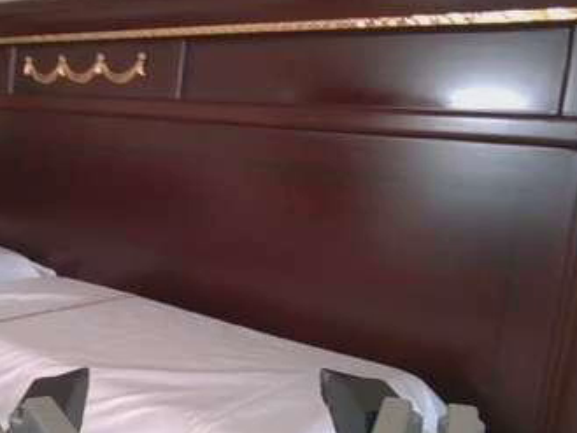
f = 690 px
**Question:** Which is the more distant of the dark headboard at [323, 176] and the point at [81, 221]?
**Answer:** the point at [81, 221]

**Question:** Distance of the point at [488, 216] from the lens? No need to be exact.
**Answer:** about 86 cm

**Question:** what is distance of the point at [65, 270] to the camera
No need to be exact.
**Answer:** about 127 cm

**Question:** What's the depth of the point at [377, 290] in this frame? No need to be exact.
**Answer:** about 93 cm

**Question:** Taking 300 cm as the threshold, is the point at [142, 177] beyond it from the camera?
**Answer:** nope

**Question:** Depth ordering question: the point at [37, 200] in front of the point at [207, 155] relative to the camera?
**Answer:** nope

